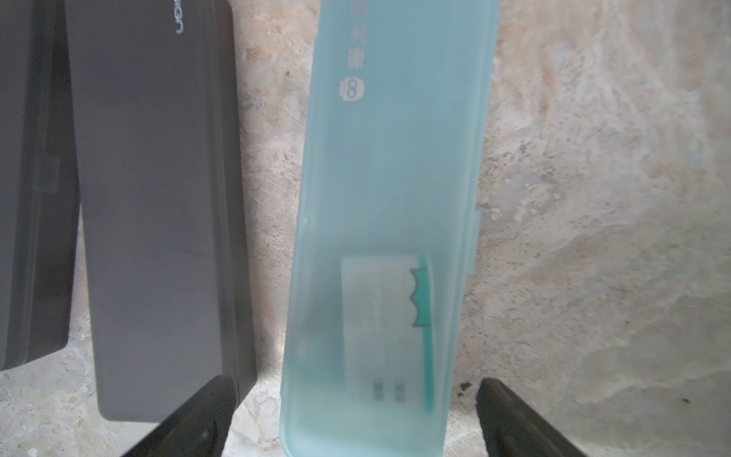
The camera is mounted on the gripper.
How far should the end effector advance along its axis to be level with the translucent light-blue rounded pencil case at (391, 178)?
approximately 52 mm
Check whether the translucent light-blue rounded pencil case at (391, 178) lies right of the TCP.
yep
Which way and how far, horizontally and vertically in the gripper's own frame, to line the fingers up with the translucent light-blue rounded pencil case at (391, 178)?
right by 15 mm, up by 58 mm
